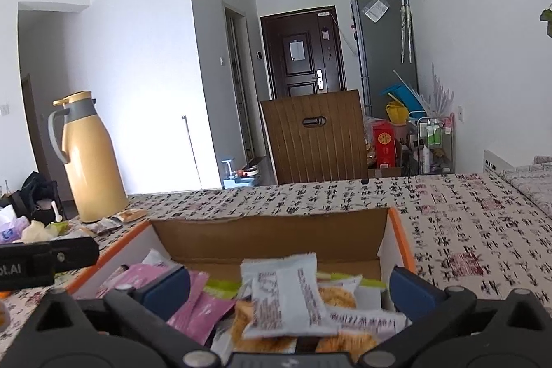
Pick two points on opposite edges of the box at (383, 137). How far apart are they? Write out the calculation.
True size ~ 29.3 cm
Opposite edges: (382, 121), (386, 168)
Size in the image = sqrt((386 - 382)**2 + (168 - 121)**2) = 47 px
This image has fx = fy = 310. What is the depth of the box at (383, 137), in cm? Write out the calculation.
Depth = focal length * true size / size in the image = 310 * 29.3 / 47 = 193.3 cm
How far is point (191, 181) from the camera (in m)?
2.961
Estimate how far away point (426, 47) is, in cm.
208.7
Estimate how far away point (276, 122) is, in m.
1.146
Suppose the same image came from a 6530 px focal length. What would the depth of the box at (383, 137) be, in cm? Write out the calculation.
Depth = focal length * true size / size in the image = 6530 * 29.3 / 47 = 4070.8 cm
